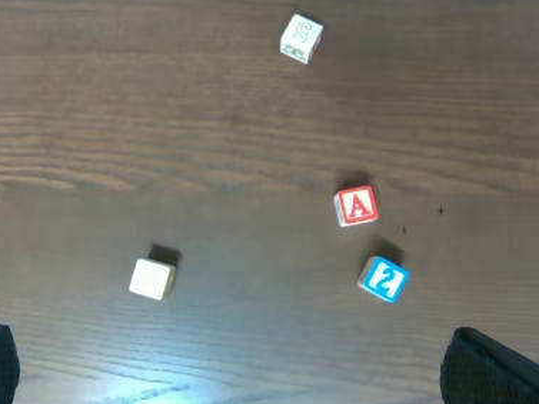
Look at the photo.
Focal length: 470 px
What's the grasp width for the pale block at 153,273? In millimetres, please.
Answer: 33 millimetres
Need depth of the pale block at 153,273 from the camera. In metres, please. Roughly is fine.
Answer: 0.41 metres
